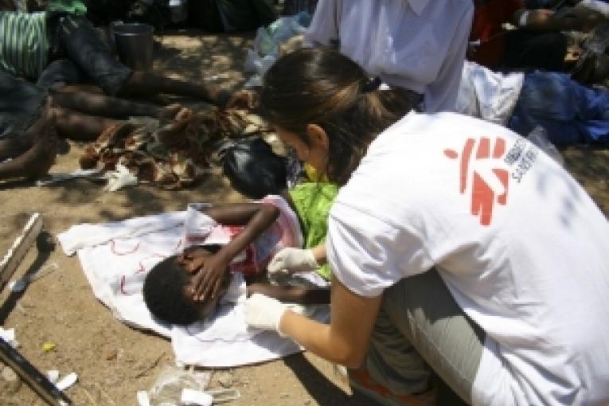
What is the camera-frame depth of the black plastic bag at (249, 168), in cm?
302.1
